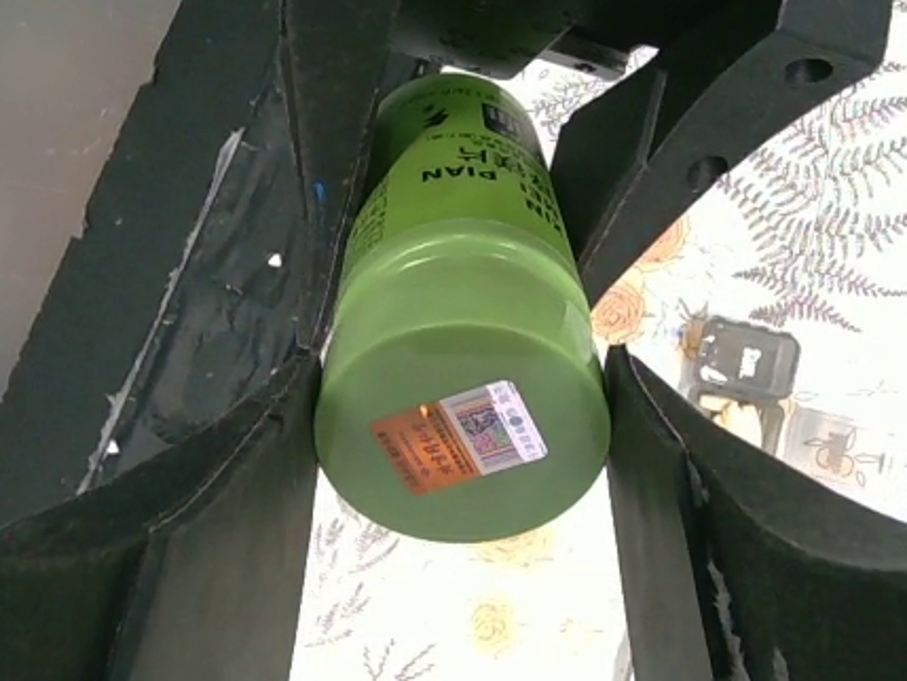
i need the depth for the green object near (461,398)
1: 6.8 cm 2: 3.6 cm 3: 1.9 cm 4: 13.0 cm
4: 13.0 cm
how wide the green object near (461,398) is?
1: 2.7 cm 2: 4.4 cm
2: 4.4 cm
